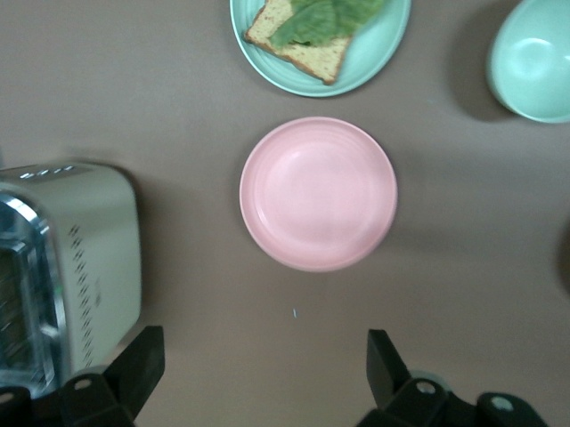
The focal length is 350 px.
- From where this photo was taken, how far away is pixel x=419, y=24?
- Its depth is about 39.9 cm.
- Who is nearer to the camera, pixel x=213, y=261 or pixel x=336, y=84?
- Looks like pixel x=336, y=84.
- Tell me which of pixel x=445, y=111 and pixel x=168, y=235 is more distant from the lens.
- Pixel x=168, y=235 is further away.
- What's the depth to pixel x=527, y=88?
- About 39.8 cm from the camera.
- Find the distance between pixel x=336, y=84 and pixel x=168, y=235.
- 30.1 cm or so.
